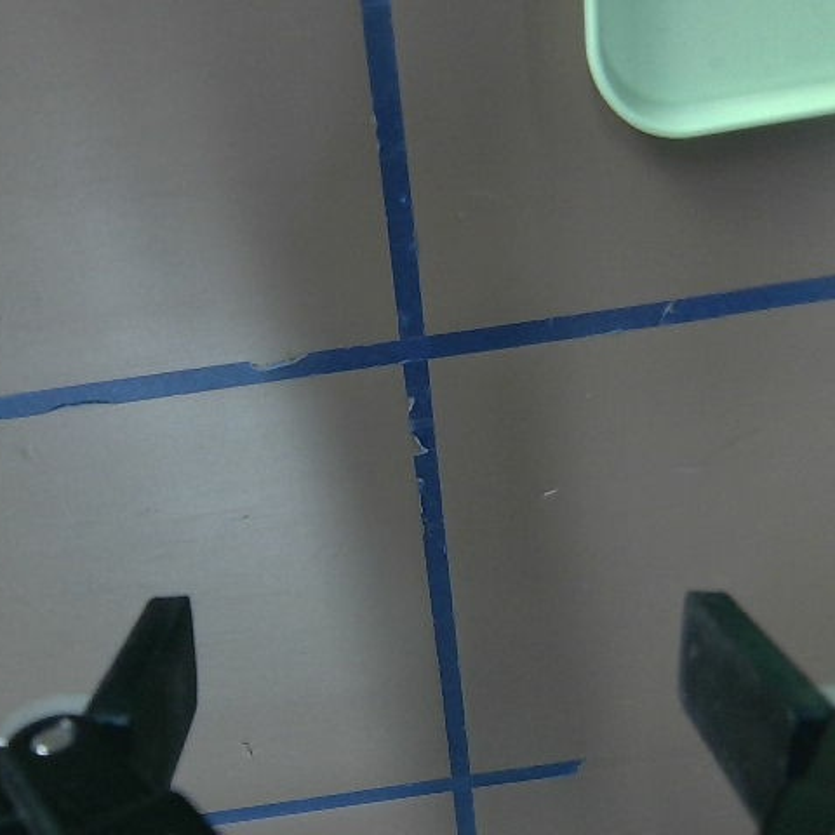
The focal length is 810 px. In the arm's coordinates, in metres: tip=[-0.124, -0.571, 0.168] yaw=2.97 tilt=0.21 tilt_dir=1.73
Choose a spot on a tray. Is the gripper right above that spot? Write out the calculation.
Tray: pixel (686, 68)
Where the gripper would land: (385, 341)
Error right in the picture ≈ 0.106 m
Error up in the picture ≈ 0.096 m
Picture right, in the arm's axes = (cos(yaw), sin(yaw)) = (cos(2.97), sin(2.97)) = (-0.985, 0.171)
Picture up, in the arm's axes = (-sin(yaw), cos(yaw)) = (-0.171, -0.985)
Move = error right * picture right + error up * picture up = 0.106 * (-0.985, 0.171) + 0.096 * (-0.171, -0.985) = (-0.121, -0.076) m
New position = tip + move = (-0.124, -0.571) + (-0.121, -0.076) = (-0.245, -0.647) m
Length of the move = sqrt((-0.121)^2 + (-0.076)^2) = 0.143 m
Lined up (within 0.02 m)? 0.143 >= 0.02, so no
